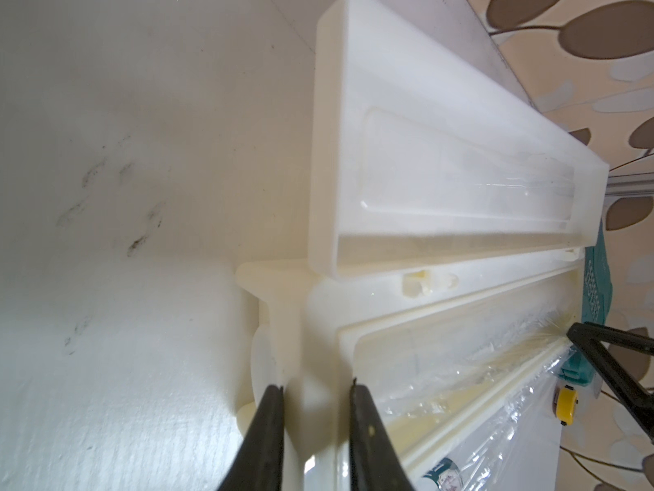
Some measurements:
**Give me the range from the camera to pixel (285, 434). Roughly is fine. Reply in plain English.**
The estimated depth of pixel (285, 434) from the camera is 83 millimetres.

**is pixel (248, 128) closer than 75 millimetres to the camera
Return a boolean.**
false

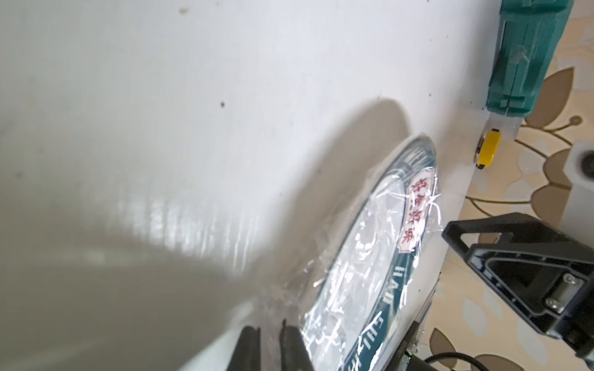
**Give me the range from the camera to pixel (536, 261). Roughly is fine. Reply in plain English.**
The estimated depth of pixel (536, 261) from the camera is 250 millimetres.

**is pixel (546, 125) closer than 500 millimetres to the camera
Return a boolean.**
false

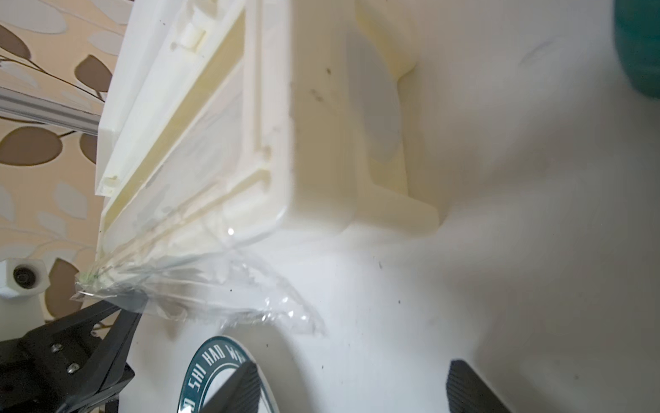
**Give me the range from the camera to pixel (422, 353). Roughly is fine. Reply in plain English.**
The estimated depth of pixel (422, 353) from the camera is 112 millimetres.

**is pixel (321, 144) closer than 30 millimetres to the camera
Return a boolean.**
false

